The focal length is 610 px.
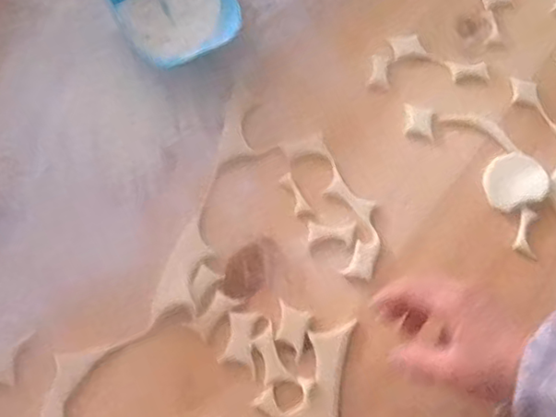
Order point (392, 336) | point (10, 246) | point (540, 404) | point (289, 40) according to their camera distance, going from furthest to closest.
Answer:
point (289, 40) > point (10, 246) > point (392, 336) > point (540, 404)

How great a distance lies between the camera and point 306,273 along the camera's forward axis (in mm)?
558

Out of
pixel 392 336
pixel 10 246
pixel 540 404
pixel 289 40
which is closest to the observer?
pixel 540 404

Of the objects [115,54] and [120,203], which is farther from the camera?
[115,54]

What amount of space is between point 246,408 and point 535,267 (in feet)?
0.93

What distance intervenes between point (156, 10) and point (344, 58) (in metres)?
0.21

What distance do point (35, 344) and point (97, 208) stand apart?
0.13 metres

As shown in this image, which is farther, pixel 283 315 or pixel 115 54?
pixel 115 54

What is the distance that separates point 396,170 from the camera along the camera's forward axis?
590 millimetres

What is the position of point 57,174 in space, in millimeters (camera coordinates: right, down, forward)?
(-208, -34, 619)

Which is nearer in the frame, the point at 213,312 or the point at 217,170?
the point at 213,312

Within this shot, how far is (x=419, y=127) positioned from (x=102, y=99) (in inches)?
12.94

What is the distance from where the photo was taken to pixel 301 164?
601 mm

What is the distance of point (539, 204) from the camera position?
21.91 inches

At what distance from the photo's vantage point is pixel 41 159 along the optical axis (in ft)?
2.07

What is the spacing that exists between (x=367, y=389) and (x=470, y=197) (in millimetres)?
205

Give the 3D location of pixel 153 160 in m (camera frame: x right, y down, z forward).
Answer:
(-0.119, -0.048, 0.617)

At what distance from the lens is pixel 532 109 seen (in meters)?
0.60

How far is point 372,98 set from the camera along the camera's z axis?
625 mm

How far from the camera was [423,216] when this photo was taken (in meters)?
0.57

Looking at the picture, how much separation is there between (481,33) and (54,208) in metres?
0.48

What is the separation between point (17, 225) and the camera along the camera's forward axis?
23.40 inches

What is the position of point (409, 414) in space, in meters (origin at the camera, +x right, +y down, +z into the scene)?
(0.110, 0.169, 0.501)
